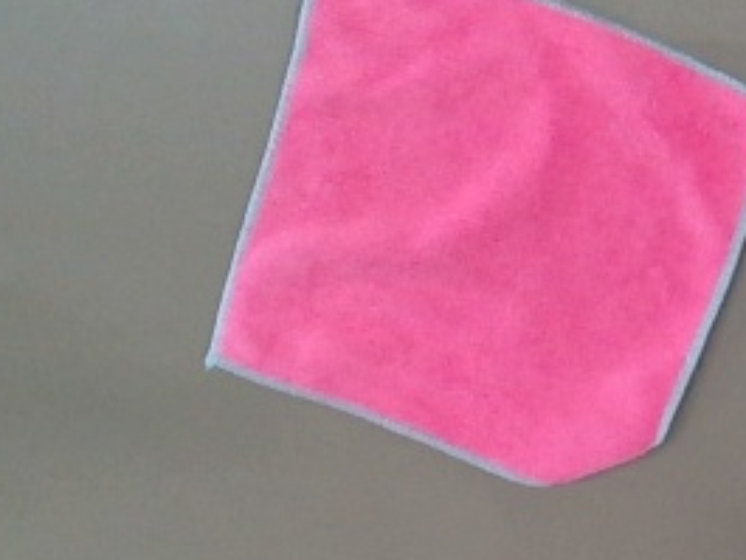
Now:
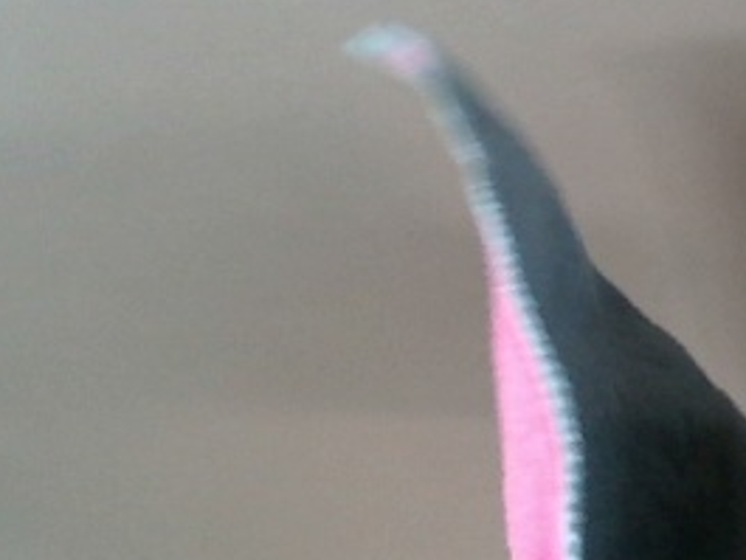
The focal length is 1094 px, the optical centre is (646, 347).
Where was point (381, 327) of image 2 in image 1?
out of view
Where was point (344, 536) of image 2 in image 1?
out of view
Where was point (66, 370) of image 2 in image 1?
out of view
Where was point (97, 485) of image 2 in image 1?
out of view
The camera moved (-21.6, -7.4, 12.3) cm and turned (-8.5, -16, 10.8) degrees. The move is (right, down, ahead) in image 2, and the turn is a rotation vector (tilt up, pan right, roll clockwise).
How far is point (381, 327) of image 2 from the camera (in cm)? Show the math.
Match in image 1: out of view, so can't triangulate
Depth ≈ 53.7 cm
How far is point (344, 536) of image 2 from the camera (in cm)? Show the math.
Match in image 1: out of view, so can't triangulate
Depth ≈ 59.8 cm
